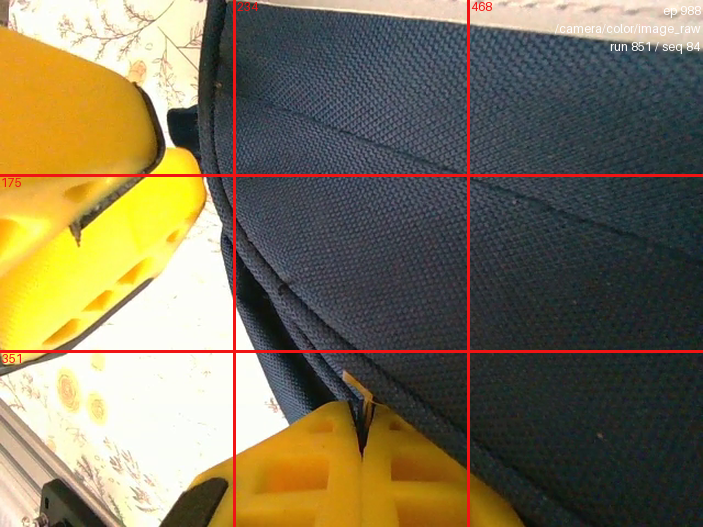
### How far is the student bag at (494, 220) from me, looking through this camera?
0.067 m.

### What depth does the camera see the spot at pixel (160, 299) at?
0.274 m.

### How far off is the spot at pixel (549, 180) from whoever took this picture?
0.063 m.

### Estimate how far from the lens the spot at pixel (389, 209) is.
0.079 m.

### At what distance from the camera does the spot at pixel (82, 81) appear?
0.062 m.

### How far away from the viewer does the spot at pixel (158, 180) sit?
0.104 m.

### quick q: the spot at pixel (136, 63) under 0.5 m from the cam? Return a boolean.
True

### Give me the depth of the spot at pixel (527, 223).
0.065 m.

